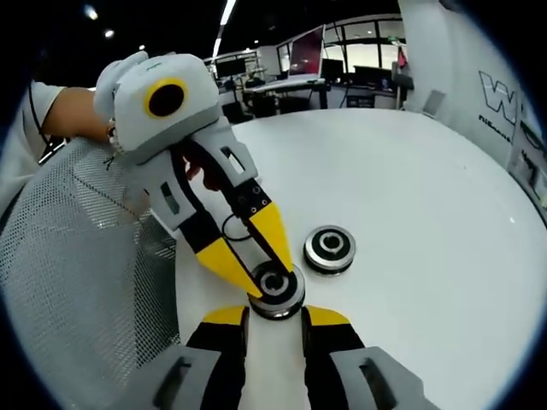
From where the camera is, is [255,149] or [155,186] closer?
[155,186]

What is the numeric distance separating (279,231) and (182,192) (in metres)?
0.070

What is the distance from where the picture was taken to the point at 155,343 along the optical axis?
0.332 ft

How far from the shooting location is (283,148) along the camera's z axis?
0.323 m

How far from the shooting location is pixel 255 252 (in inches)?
6.52

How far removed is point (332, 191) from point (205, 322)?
0.194 m

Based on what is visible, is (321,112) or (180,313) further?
(321,112)

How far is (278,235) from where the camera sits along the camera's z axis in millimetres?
122

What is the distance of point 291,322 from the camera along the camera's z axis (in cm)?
11.6

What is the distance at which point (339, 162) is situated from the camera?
265 mm

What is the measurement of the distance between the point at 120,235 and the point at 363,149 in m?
0.401

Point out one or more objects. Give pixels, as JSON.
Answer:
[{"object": "rubber ring", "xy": [261, 284]}]

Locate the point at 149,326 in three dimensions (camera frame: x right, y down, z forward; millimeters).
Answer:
(-113, 97, 110)

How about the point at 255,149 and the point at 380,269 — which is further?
the point at 255,149

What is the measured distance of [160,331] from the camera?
0.369ft

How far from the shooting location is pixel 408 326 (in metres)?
0.093

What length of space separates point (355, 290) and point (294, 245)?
2.73 inches

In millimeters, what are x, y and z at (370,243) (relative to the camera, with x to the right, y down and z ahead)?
(91, 23, 156)
